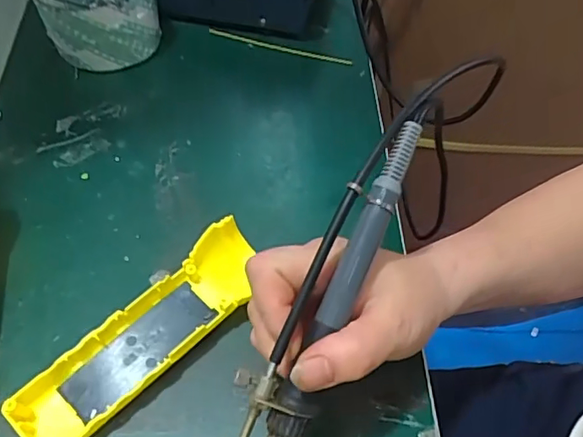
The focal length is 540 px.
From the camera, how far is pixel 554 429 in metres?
0.38

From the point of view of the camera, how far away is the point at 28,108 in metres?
0.44

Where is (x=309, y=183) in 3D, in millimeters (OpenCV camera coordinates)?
(14, -23, 395)

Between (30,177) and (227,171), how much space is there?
0.459 feet

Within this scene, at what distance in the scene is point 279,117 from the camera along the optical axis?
447 mm

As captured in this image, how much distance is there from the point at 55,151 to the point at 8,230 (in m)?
0.07

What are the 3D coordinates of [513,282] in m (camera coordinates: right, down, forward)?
(0.130, 0.039, 0.311)

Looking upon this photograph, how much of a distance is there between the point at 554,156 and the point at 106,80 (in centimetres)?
59.2

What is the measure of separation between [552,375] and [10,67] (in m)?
0.51

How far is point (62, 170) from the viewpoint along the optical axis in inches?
15.89

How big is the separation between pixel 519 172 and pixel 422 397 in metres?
0.56

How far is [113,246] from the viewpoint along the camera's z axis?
359 mm

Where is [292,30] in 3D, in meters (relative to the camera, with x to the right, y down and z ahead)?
(0.002, -0.160, 0.496)

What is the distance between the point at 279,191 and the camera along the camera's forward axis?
39.1 centimetres

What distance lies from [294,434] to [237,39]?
38.0 centimetres

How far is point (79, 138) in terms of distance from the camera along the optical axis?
16.66 inches

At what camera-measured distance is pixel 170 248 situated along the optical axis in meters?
0.36

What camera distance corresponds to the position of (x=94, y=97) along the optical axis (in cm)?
45.1
